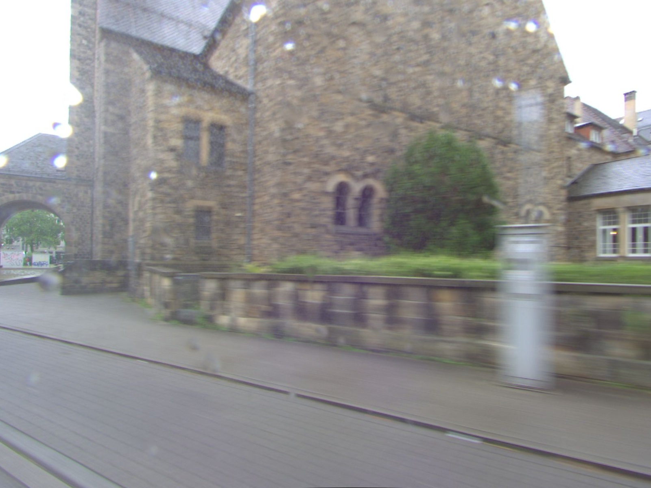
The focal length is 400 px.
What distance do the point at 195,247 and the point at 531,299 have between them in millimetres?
10964

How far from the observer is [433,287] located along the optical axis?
5713 millimetres

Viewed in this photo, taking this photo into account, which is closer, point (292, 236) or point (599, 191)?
point (292, 236)

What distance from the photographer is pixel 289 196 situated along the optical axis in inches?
481

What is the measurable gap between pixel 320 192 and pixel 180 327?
6229mm

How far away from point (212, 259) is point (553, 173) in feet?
56.0

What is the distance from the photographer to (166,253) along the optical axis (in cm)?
1272

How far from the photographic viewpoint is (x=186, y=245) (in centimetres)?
1304

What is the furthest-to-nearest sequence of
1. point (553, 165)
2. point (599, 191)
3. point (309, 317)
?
point (599, 191), point (553, 165), point (309, 317)

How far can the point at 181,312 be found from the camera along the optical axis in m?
8.80

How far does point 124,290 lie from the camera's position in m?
15.7

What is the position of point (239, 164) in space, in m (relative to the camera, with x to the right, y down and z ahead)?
(-2.92, -2.61, 13.90)

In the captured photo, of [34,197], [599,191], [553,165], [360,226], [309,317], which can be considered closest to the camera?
[309,317]

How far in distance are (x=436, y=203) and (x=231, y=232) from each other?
6.84 metres

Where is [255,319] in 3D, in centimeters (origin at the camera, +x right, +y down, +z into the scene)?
(-128, 134, 743)

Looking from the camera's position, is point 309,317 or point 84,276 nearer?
point 309,317

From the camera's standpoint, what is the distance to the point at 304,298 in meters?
6.79

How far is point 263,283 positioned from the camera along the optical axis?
24.3 feet

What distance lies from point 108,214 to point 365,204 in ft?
36.7

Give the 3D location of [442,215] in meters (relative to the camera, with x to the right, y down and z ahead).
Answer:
(4.11, -0.97, 13.79)

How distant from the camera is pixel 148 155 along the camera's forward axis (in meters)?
13.3

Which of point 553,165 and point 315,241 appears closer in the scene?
point 315,241

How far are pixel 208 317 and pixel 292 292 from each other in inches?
87.0
